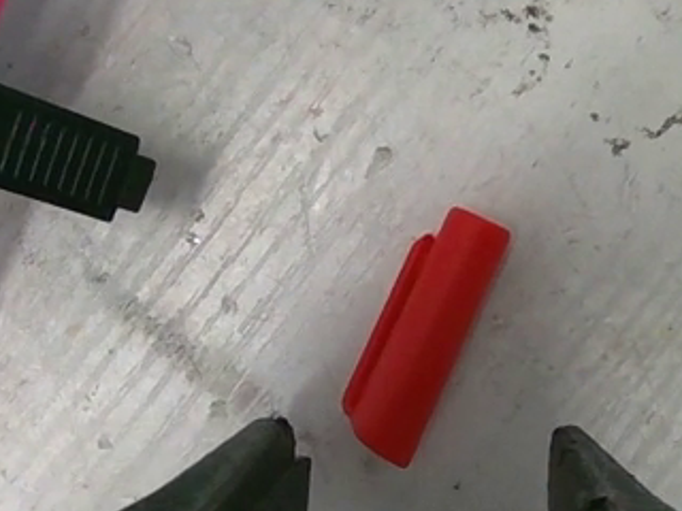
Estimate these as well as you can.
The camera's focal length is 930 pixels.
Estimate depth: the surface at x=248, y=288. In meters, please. 0.157 m.
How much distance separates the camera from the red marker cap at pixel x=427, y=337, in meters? 0.148 m.
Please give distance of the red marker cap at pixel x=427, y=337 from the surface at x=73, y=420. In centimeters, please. 6.2 cm.
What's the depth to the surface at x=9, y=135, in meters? 0.125 m.
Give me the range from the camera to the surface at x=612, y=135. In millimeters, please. 150 mm.
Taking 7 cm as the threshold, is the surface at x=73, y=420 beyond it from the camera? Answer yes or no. Yes.
